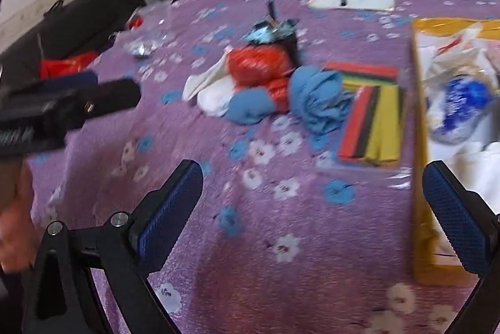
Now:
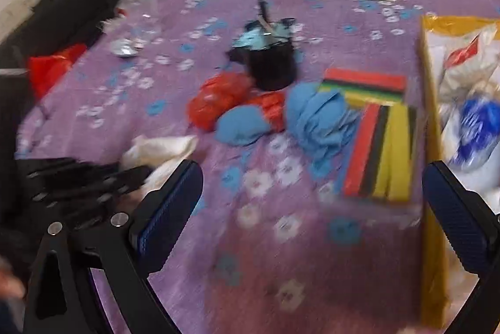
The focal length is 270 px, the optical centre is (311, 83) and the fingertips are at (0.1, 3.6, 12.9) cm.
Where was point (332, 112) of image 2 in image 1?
[330, 89]
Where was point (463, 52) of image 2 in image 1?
[449, 44]
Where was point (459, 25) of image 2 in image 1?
[448, 26]
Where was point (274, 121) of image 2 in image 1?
[279, 102]
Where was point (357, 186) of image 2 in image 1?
[351, 152]
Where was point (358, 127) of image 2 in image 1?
[352, 104]
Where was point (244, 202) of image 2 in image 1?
[248, 166]
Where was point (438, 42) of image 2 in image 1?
[429, 42]
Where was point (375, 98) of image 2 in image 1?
[368, 83]
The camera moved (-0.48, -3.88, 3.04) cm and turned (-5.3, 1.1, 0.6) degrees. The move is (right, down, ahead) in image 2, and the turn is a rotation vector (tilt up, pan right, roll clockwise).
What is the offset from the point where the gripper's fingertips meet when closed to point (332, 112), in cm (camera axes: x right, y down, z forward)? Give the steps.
Match in image 1: (330, 89)
Lens distortion: small
With the camera's turn undone = (330, 89) rotated by (5.3, -1.1, -0.6) degrees = (325, 64)
Parallax in y = 64 - 112 = -48 px
Pixels from centre = 64 - 83 = -19 px
Depth = (focal length * move down - pixels from centre * move ahead) / parallax = (270 * (-3.88) - (-19) * 3.04) / (-48) = (-1047.6 - (-57.76)) / (-48) = -989.84 / (-48) = 20.6 cm
Right of the camera = (x - centre x) * depth / focal length = (332 - 311) * 20.6 / 270 = 1.6 cm
Down from the camera = (y - centre y) * depth / focal length = (112 - 83) * 20.6 / 270 = 2.2 cm
Offset = (right, down, depth) - fingertips = (1.6, 2.2, 20.6) - (0.1, 3.6, 12.9) = (1.5, -1.4, 7.7) cm
If I closed now, would that point be between the fingertips? no
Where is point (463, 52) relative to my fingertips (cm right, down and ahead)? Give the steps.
Match in image 1: (449, 44)
Lens distortion: noticeable, but triangulation still works here
With the camera's turn undone = (449, 44) rotated by (5.3, -1.1, -0.6) degrees = (444, 17)
Parallax in y = 17 - 52 = -35 px
Pixels from centre = 17 - 83 = -66 px
Depth = (focal length * move down - pixels from centre * move ahead) / parallax = (270 * (-3.88) - (-66) * 3.04) / (-35) = (-1047.6 - (-200.64)) / (-35) = -846.96 / (-35) = 24.2 cm
Right of the camera ~ 15.5 cm
Down from the camera ~ -3.1 cm
Offset = (right, down, depth) - fingertips = (15.5, -3.1, 24.2) - (0.1, 3.6, 12.9) = (15.4, -6.7, 11.3) cm
If I closed now, would that point be between the fingertips? no
